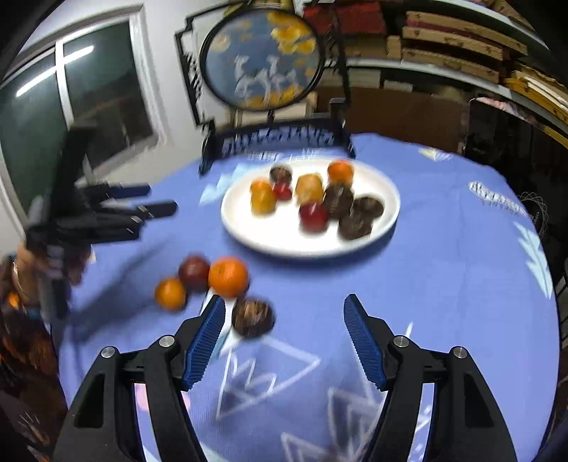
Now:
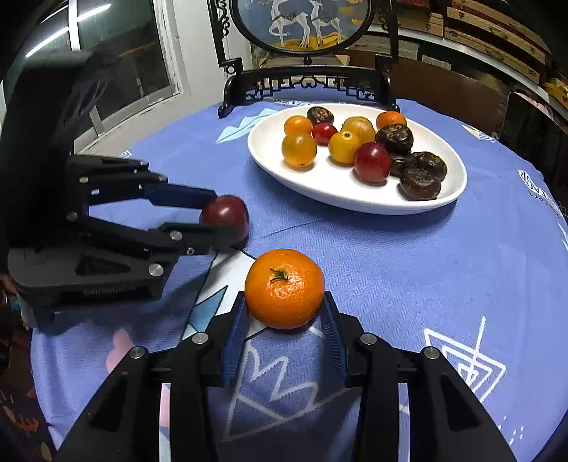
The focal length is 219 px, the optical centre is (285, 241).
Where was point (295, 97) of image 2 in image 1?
[264, 149]
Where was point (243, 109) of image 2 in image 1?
[220, 166]
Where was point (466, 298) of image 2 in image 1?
[393, 312]
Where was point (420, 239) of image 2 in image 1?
[354, 272]
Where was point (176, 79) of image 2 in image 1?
[159, 128]
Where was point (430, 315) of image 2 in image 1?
hidden
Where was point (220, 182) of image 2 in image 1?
[204, 241]
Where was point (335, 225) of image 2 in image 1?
[287, 270]
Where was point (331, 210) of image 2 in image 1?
[284, 258]
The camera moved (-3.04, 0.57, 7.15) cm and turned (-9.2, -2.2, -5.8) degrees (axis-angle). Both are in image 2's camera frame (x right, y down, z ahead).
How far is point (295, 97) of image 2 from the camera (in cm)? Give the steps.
Match in image 1: (264, 149)
Lens distortion: too large to triangulate
Depth by eye ≈ 43.3 cm
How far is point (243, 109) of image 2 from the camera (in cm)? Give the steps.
Match in image 1: (220, 166)
Lens distortion: too large to triangulate
Depth by eye ≈ 41.7 cm
